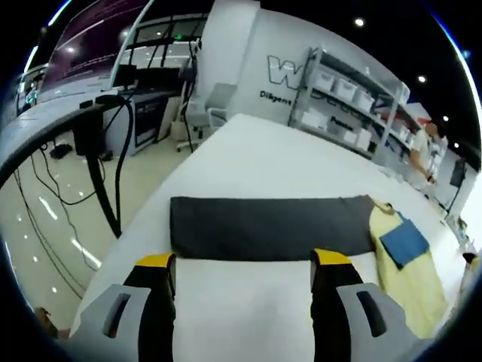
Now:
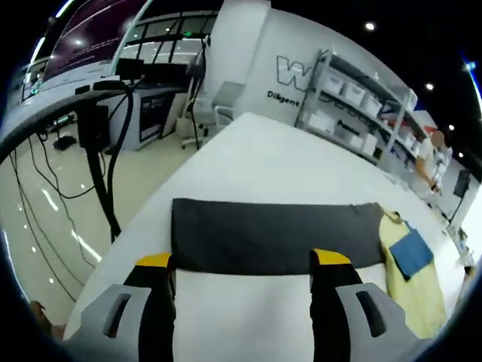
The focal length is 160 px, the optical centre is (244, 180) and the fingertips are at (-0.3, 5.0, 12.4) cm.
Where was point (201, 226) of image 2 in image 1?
[198, 221]
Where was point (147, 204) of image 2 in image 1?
[146, 205]
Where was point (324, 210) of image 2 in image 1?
[313, 203]
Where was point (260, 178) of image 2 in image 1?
[252, 175]
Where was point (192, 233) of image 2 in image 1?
[189, 229]
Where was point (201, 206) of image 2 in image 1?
[197, 203]
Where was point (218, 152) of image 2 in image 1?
[213, 153]
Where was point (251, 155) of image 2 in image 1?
[243, 154]
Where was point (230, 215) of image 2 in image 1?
[223, 210]
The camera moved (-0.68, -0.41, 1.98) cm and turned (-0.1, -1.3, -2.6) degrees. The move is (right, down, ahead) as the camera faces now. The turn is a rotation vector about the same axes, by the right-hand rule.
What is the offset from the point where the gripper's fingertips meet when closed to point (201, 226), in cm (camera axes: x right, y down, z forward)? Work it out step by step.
Same point in image 1: (198, 221)
Lens distortion: small
With the camera's turn undone = (198, 221) rotated by (0.1, 1.3, 2.6) degrees = (200, 218)
Parallax in y = 218 − 226 = -8 px, too small to triangulate
Depth by eye ≈ 16.1 cm
Right of the camera ≈ -4.5 cm
Down from the camera ≈ 4.9 cm
Offset = (right, down, depth) − fingertips = (-4.5, 4.9, 16.1) − (-0.3, 5.0, 12.4) = (-4.2, -0.1, 3.7) cm
If I closed now, would that point be between the fingertips? no
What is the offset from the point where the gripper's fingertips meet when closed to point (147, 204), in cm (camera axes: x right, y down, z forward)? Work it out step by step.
Same point in image 1: (146, 205)
Lens distortion: too large to triangulate
Depth by eye ≈ 16.2 cm
Right of the camera ≈ -11.3 cm
Down from the camera ≈ 2.8 cm
Offset = (right, down, depth) − fingertips = (-11.3, 2.8, 16.2) − (-0.3, 5.0, 12.4) = (-11.0, -2.2, 3.8) cm
If I closed now, would that point be between the fingertips? no
